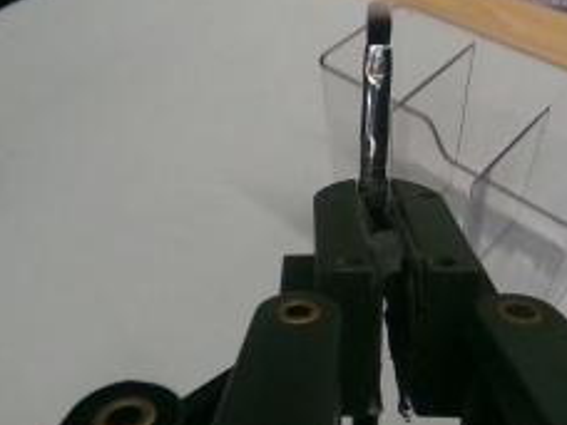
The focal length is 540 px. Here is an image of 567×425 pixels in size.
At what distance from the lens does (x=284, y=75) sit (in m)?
0.396

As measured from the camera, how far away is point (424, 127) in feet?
0.675

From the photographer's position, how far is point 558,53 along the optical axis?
1.328ft

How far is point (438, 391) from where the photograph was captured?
0.256 feet

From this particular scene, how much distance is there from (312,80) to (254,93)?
4.2cm

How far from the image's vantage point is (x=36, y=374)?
0.273 meters

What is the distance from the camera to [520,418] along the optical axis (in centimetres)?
5.7

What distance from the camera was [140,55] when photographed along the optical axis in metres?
0.436

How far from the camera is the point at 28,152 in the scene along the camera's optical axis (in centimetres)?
37.8

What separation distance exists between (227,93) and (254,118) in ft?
0.122

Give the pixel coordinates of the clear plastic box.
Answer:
(543, 155)

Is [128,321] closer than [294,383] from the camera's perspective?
No

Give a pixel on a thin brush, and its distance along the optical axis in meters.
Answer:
(374,93), 0.098 meters

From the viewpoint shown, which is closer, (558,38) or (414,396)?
(414,396)

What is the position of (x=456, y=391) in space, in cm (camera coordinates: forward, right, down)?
(7.8, 2.5, 2.6)

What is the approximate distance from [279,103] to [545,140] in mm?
189

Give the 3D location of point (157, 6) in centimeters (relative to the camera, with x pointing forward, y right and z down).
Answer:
(48.0, -11.0, -18.2)

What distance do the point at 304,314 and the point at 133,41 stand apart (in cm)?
42.5

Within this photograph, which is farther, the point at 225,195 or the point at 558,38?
the point at 558,38
